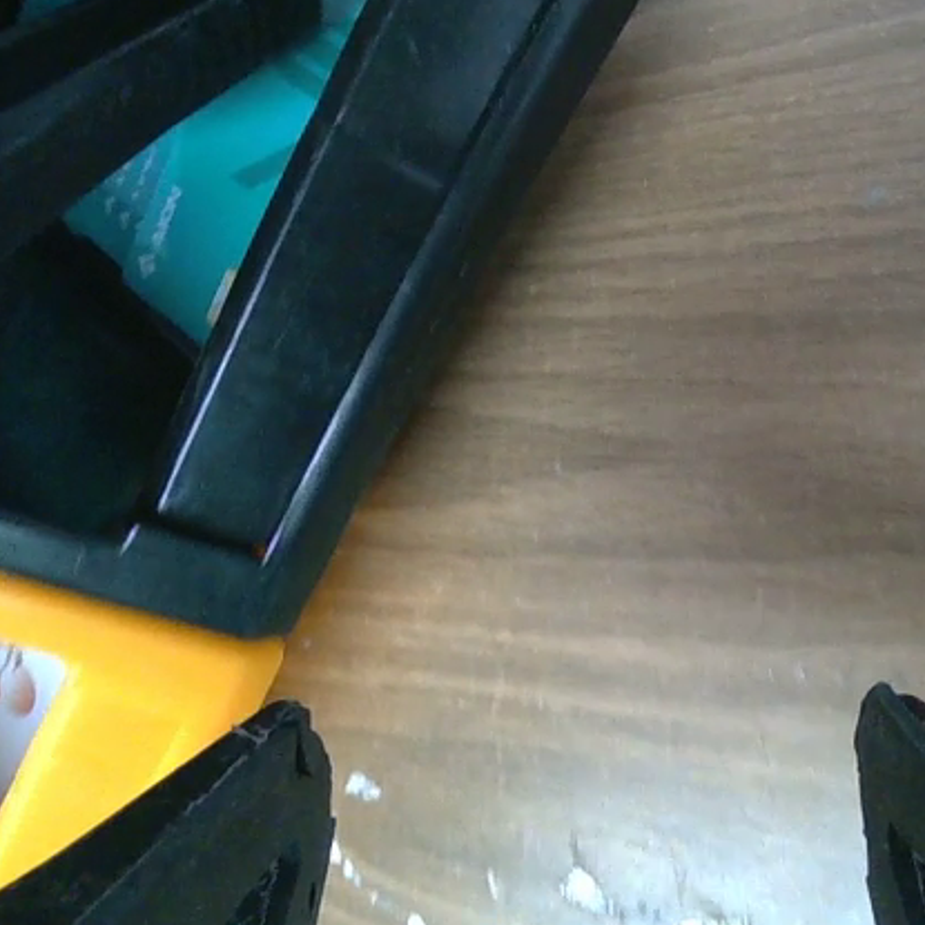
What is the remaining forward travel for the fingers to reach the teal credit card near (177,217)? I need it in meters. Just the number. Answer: 0.093
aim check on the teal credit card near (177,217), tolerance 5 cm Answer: no
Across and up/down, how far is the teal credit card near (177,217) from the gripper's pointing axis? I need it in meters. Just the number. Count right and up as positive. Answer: -0.077, 0.039
